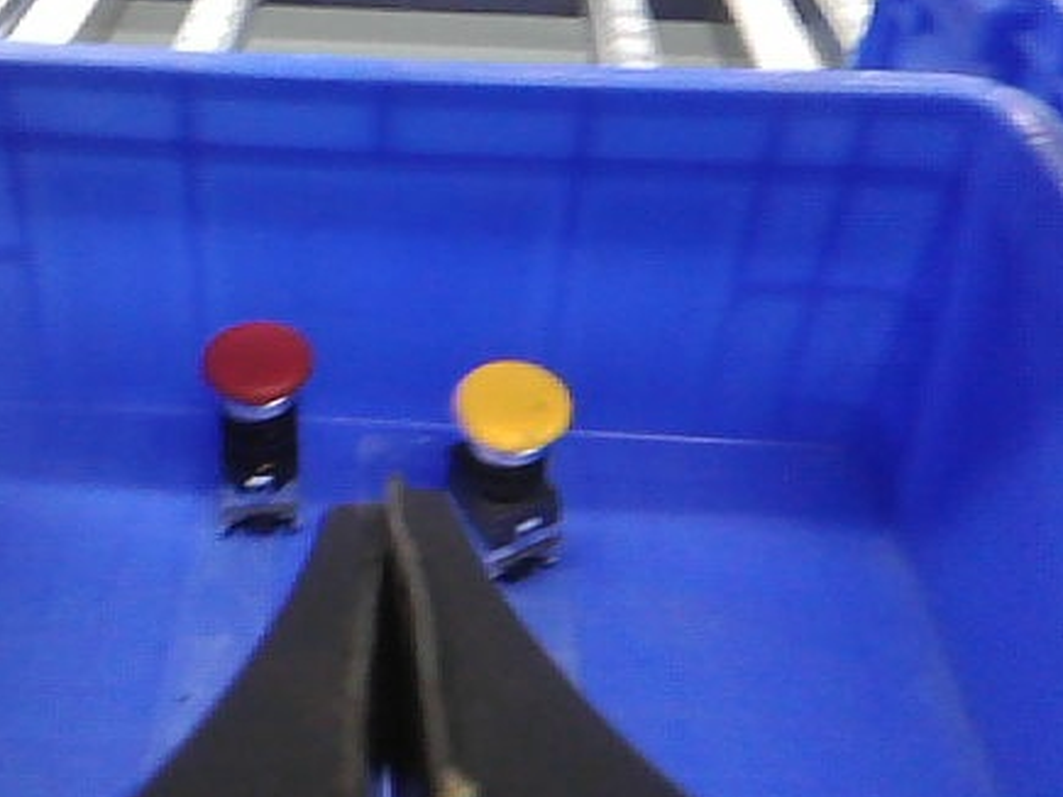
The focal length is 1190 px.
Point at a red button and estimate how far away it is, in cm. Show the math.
Location: (260, 360)
Edge pixels: (204, 363), (311, 363)
Span in the image = 311 - 204 = 107 px
Real span ~ 3.6 cm
Depth = focal length * real span / span in the image = 1190 * 3.6 / 107 = 40.0 cm
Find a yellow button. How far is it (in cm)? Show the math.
Location: (509, 404)
Edge pixels: (455, 407), (570, 407)
Span in the image = 570 - 455 = 115 px
Real span ~ 3.7 cm
Depth = focal length * real span / span in the image = 1190 * 3.7 / 115 = 38.3 cm
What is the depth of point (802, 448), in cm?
47.0
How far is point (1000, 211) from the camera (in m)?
0.38
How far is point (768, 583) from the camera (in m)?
0.42
